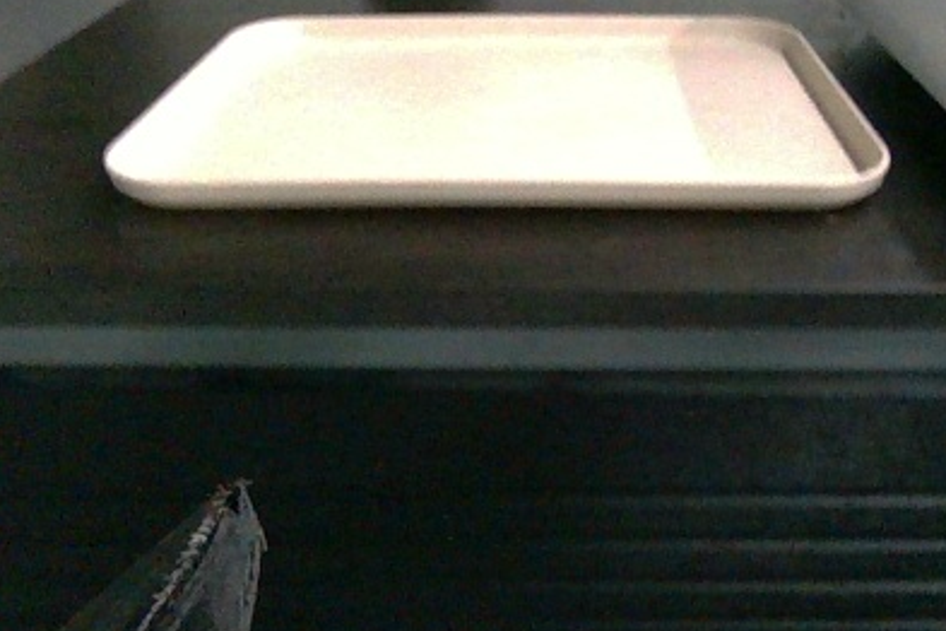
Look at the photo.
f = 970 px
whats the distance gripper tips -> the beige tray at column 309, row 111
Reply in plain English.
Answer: The straight-line distance between the gripper tips and the beige tray at column 309, row 111 is 0.405 m.
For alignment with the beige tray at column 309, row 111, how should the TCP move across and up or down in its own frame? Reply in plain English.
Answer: The sideways and vertical offset from the gripper's axis to the beige tray at column 309, row 111 is 0.128 m to the left and 0.091 m down.
